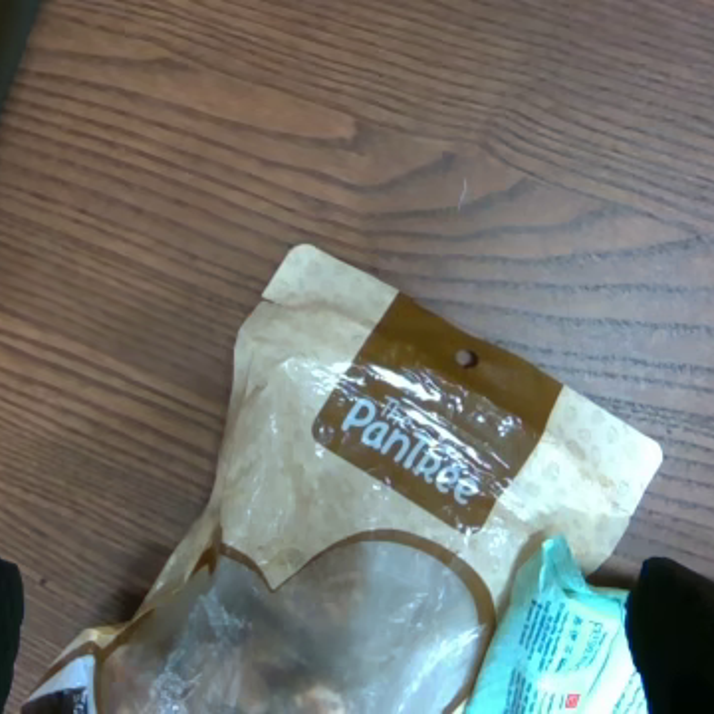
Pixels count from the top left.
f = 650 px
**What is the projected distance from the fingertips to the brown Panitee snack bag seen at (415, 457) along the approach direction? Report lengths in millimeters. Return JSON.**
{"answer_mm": 116}

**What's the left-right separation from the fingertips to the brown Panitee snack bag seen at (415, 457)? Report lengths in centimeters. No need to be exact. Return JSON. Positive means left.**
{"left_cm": -3}

